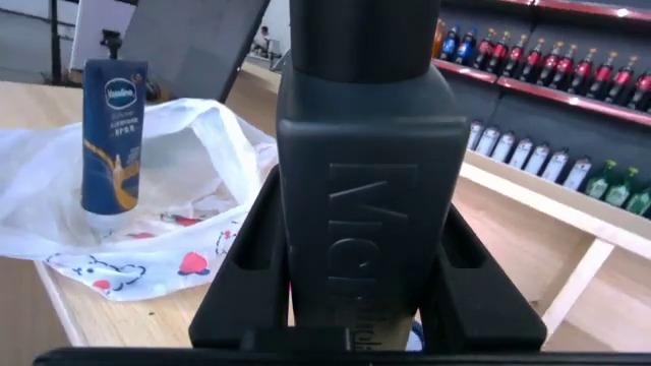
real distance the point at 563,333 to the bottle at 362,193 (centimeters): 53.5
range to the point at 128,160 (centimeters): 36.9
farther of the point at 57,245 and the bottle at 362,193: point at 57,245
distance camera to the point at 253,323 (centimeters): 6.5
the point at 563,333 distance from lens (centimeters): 44.7
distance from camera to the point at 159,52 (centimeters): 72.5
